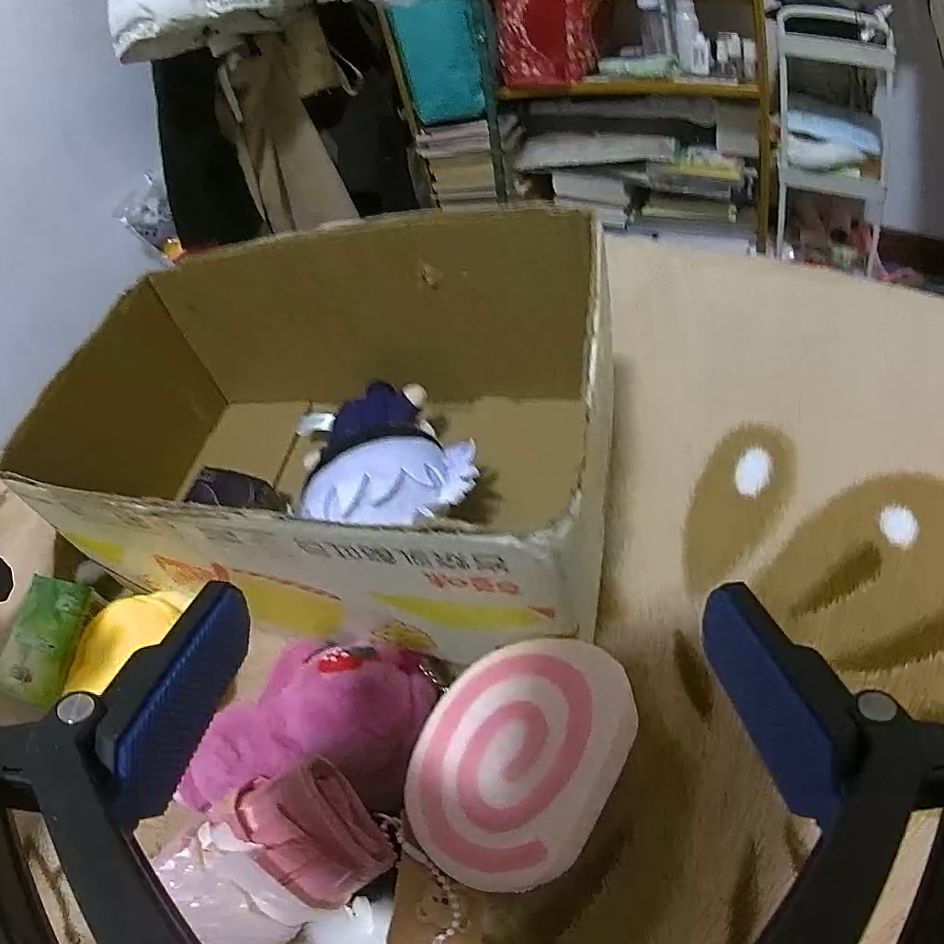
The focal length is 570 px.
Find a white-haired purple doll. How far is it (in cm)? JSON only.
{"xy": [388, 461], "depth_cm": 21.8}
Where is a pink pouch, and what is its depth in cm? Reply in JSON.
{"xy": [305, 829], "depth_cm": 12.5}
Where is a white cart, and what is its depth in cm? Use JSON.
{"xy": [834, 121], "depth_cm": 71.4}
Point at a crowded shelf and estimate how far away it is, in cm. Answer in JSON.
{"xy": [572, 48], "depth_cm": 80.4}
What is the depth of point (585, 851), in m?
0.150
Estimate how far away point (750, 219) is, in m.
0.915
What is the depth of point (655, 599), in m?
0.210
